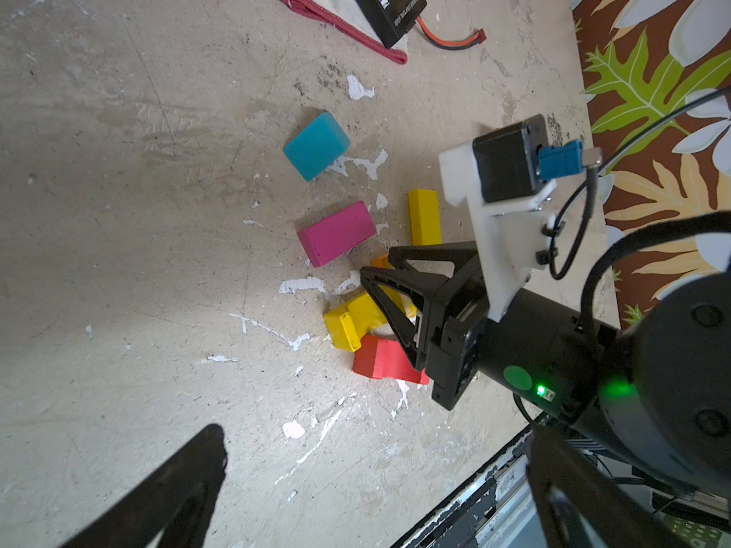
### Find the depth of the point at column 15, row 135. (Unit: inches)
The point at column 15, row 135 sits about 6.5 inches away.

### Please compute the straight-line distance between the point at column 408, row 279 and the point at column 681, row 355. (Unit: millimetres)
Approximately 130 millimetres.

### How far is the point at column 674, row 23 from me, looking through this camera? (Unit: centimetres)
The depth is 51.4 centimetres.

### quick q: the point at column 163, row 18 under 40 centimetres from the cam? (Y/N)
Y

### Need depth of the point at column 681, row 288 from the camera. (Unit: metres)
Close to 0.091 metres.

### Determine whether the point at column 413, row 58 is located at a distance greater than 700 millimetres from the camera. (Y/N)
N

